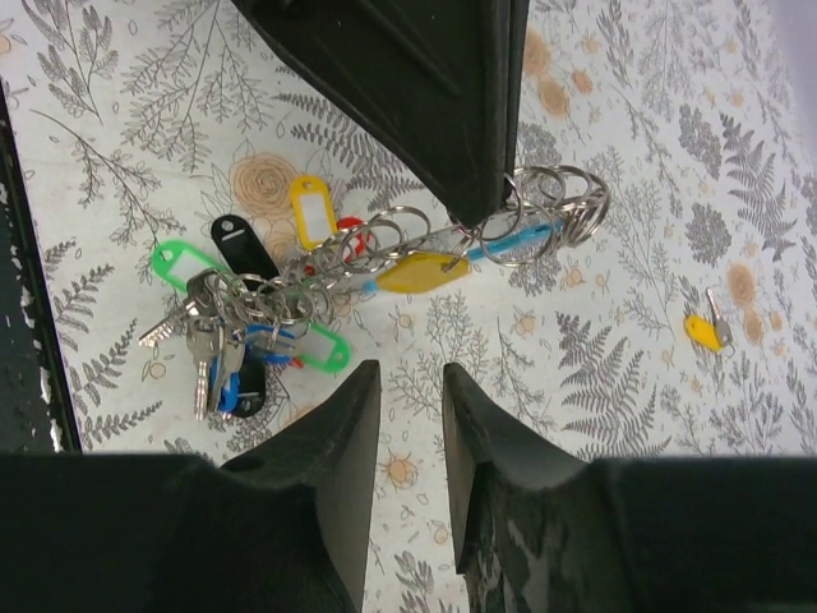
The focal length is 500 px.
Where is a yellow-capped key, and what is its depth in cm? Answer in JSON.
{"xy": [310, 198], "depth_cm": 29.0}
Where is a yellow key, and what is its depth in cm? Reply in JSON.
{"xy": [698, 328], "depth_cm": 41.5}
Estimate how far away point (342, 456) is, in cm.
8.1
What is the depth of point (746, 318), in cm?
45.1
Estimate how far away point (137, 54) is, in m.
0.26
